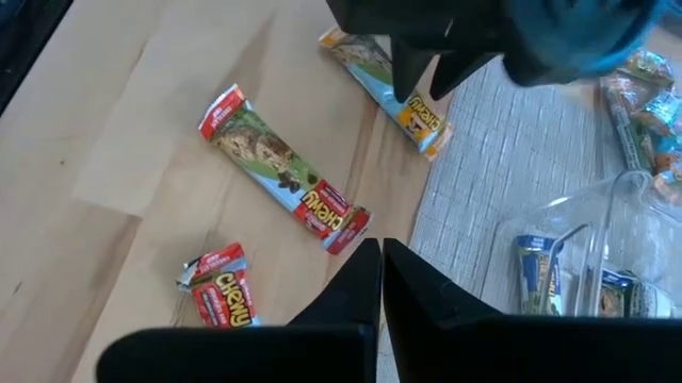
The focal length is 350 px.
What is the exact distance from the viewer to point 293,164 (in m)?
0.239

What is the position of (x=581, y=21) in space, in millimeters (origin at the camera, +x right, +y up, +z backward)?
(97, 71, -142)

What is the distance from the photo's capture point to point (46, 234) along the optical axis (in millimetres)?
200

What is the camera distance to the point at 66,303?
0.643ft

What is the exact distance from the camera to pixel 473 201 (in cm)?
30.1

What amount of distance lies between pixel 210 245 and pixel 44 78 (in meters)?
0.148

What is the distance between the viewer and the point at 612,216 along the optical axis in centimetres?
35.2

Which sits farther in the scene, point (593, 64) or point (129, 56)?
point (129, 56)

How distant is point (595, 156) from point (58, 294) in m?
0.470

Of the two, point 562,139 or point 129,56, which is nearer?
point 129,56

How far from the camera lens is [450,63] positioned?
25.3 centimetres

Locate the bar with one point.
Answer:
[386,78]

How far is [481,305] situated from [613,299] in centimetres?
32.3

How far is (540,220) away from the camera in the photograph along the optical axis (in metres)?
0.321

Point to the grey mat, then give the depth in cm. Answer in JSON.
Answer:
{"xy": [512, 182], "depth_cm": 32.0}

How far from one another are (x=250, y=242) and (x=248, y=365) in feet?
0.680

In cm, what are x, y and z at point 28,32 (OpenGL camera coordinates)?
(-20.3, 10.2, -21.8)

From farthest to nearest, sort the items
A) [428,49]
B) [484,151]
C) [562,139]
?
1. [562,139]
2. [484,151]
3. [428,49]

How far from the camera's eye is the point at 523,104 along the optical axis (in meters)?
0.347
